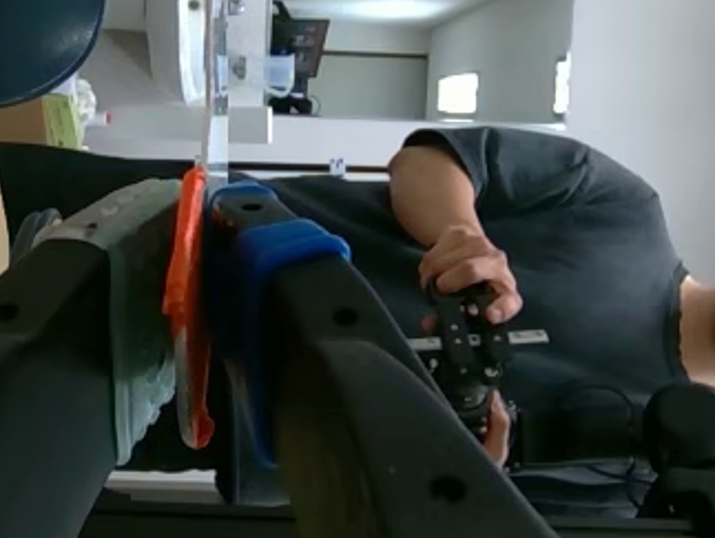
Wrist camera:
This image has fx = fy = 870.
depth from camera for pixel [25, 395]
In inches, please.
I'd estimate 3.2 inches.
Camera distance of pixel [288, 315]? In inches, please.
Roughly 3.7 inches.
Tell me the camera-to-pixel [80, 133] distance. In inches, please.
About 86.4 inches from the camera.
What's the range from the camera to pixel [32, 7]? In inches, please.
Roughly 21.2 inches.
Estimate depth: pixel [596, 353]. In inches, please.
Somewhere near 43.8 inches.
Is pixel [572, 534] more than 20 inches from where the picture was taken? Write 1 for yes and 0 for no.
1
